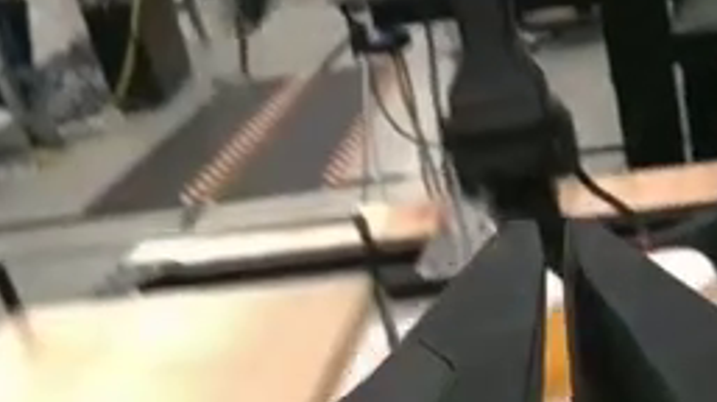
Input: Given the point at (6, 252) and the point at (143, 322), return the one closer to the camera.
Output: point at (143, 322)
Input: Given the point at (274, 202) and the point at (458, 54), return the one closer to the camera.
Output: point at (458, 54)
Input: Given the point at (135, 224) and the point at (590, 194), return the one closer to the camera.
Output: point at (590, 194)
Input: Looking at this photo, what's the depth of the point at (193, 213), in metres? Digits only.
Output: 3.18
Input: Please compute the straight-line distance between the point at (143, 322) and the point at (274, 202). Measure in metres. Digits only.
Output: 2.64
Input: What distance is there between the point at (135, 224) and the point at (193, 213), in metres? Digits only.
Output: 0.20
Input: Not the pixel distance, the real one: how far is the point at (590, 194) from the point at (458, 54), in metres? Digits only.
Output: 0.19
